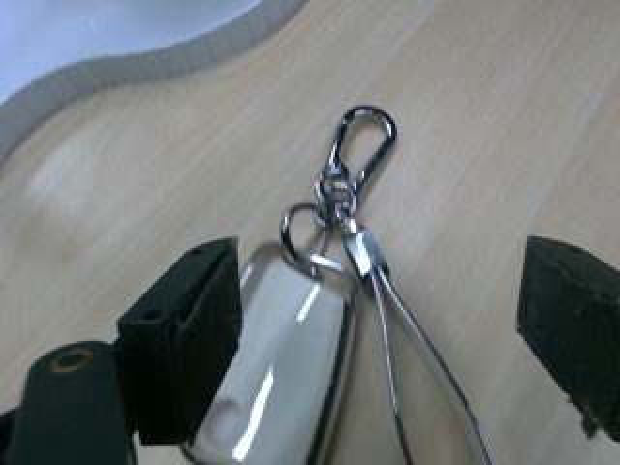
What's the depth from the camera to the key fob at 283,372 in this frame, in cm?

12.1 centimetres

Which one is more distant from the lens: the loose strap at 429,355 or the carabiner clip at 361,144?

the carabiner clip

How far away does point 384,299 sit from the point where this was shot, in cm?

13.1 centimetres

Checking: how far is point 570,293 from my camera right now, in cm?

7.2 centimetres

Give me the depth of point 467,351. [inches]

4.9 inches

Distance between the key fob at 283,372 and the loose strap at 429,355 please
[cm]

4.4 centimetres

